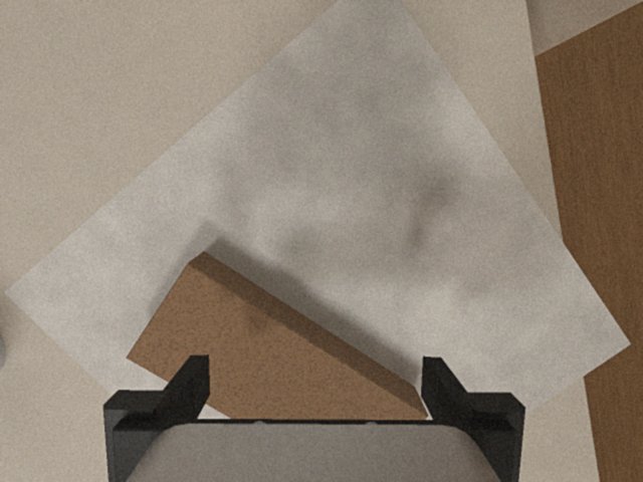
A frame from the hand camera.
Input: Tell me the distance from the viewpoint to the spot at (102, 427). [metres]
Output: 0.246
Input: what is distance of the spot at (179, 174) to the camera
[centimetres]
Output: 21.3
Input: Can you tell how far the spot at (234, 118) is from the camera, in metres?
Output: 0.208
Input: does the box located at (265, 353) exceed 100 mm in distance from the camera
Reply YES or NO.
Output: YES.
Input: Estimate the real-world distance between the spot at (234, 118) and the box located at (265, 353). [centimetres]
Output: 13.9
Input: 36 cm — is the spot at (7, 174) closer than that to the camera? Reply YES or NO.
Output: YES.
